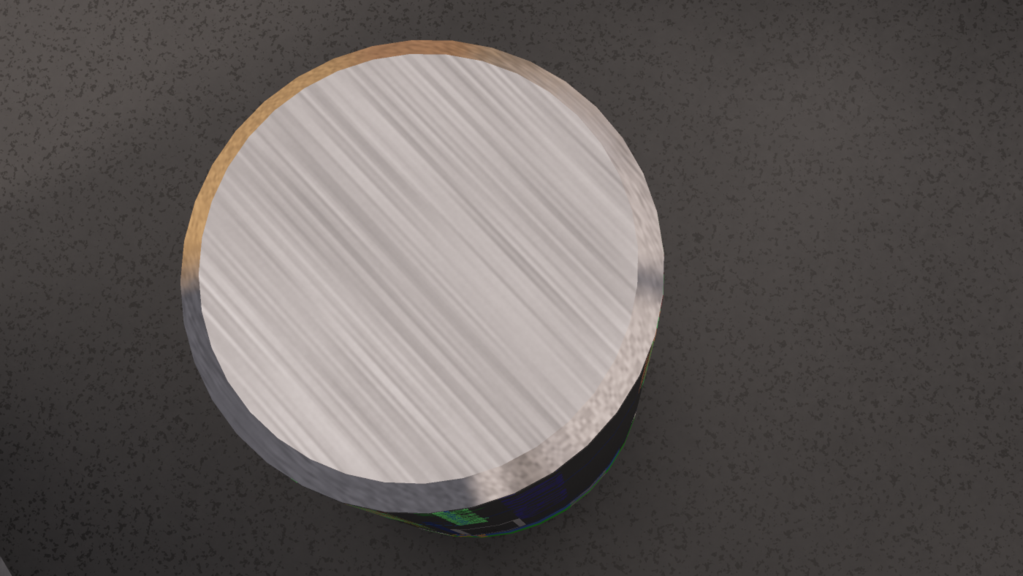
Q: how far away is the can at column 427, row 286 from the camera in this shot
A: That's 0.198 meters.
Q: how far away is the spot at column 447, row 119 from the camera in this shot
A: That's 0.204 meters.
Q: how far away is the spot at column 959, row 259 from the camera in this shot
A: That's 0.305 meters.
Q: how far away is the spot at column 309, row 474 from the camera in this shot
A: That's 0.195 meters.
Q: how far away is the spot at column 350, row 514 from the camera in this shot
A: That's 0.301 meters.
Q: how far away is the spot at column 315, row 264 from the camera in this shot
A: That's 0.200 meters.
